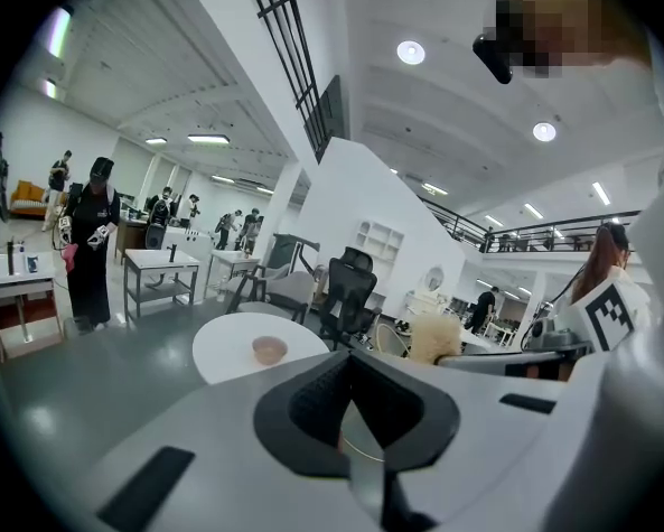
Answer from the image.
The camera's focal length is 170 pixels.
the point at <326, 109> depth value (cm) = 446
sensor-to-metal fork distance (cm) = not in this picture
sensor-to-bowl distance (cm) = 53
